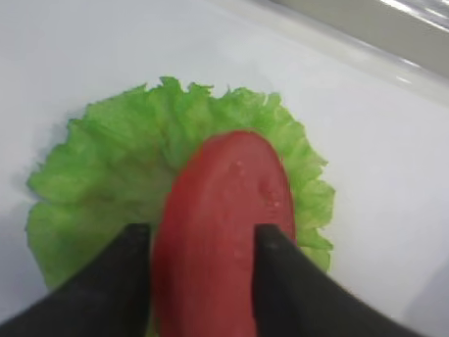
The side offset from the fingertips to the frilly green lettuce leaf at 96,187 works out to 0.041 meters left.
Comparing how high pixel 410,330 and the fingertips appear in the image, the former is lower.
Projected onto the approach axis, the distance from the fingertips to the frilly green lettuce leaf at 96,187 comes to 0.063 meters.
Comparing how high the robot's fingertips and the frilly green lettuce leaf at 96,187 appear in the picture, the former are lower.
